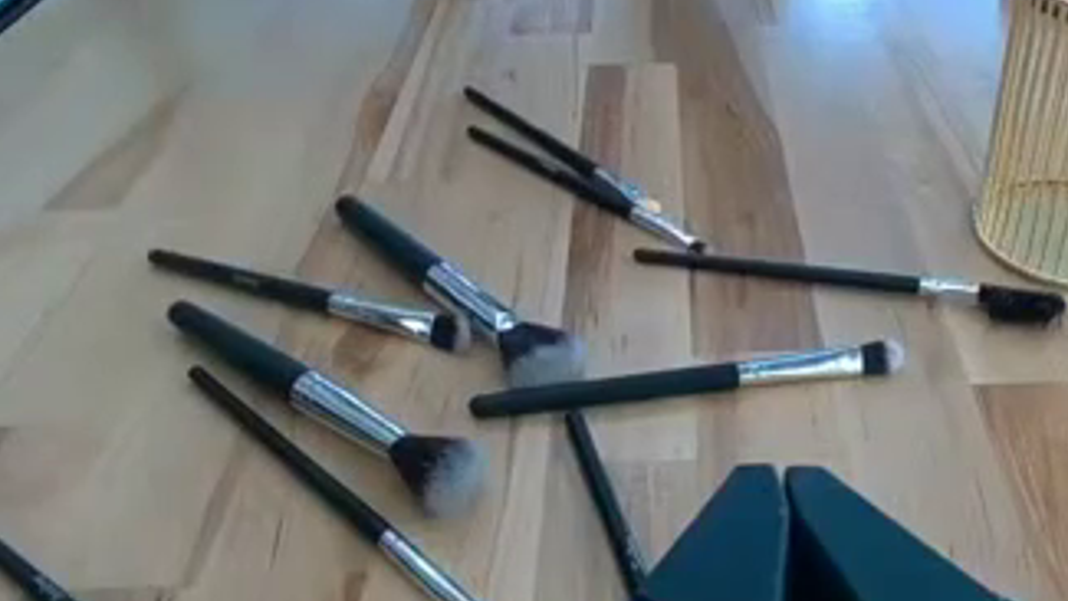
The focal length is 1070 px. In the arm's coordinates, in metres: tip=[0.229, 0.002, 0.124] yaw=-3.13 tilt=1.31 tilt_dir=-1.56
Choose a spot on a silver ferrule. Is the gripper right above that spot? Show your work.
Silver ferrule: at (326, 402)
Going straight down, the gripper lands: below the picture
Gap right in the picture ≈ -0.123 m
Gap up in the picture ≈ 0.162 m
Picture right, in the arm's axes = (cos(yaw), sin(yaw)) = (cos(-3.13), sin(-3.13)) = (-1.000, -0.012)
Picture up, in the arm's axes = (-sin(yaw), cos(yaw)) = (0.012, -1.000)
Move = gap right · picture right + gap up · picture up = -0.123 · (-1.000, -0.012) + 0.162 · (0.012, -1.000) = (0.125, -0.161) m
Target = tip + move = (0.229, 0.002) + (0.125, -0.161) = (0.354, -0.159) m
Length of the move = √(0.125² + (-0.161)²) = 0.204 m
Lined up (within 0.02 m)? 0.204 ≥ 0.02, so no
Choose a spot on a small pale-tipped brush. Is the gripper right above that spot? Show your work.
Small pale-tipped brush: at (882, 356)
Going straight down, the gripper lands: below the picture
Gap right in the picture ≈ 0.045 m
Gap up in the picture ≈ 0.194 m
Picture right, in the arm's axes = (cos(yaw), sin(yaw)) = (cos(-3.13), sin(-3.13)) = (-1.000, -0.012)
Picture up, in the arm's axes = (-sin(yaw), cos(yaw)) = (0.012, -1.000)
Move = gap right · picture right + gap up · picture up = 0.045 · (-1.000, -0.012) + 0.194 · (0.012, -1.000) = (-0.043, -0.195) m
Target = tip + move = (0.229, 0.002) + (-0.043, -0.195) = (0.186, -0.193) m
Length of the move = √((-0.043)² + (-0.195)²) = 0.200 m
Lined up (within 0.02 m)? 0.200 ≥ 0.02, so no
